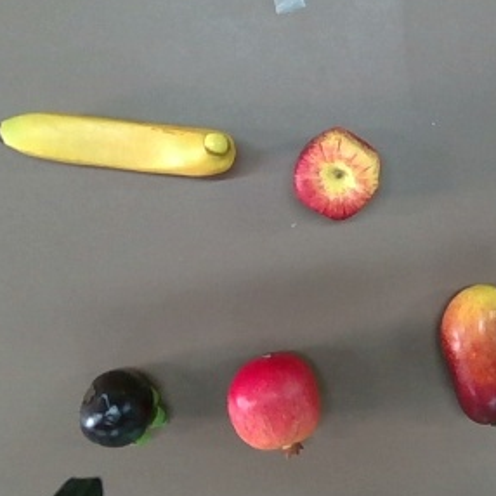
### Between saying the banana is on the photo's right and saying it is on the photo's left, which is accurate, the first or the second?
the second

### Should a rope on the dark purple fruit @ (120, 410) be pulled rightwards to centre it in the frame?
yes

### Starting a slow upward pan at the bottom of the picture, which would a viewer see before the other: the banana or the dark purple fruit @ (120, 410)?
the dark purple fruit

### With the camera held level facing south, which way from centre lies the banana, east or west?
east

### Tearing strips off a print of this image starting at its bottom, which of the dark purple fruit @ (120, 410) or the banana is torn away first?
the dark purple fruit

